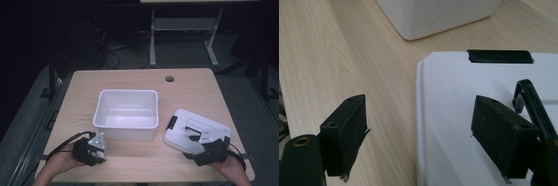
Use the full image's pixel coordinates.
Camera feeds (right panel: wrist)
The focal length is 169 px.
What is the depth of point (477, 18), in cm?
24.6
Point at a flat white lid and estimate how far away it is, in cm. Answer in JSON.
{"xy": [472, 88], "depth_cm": 16.1}
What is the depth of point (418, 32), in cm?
21.3
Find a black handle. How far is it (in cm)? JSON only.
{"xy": [533, 104], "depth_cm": 11.1}
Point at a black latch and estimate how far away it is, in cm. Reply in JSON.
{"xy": [499, 56], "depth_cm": 18.0}
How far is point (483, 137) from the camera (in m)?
0.092
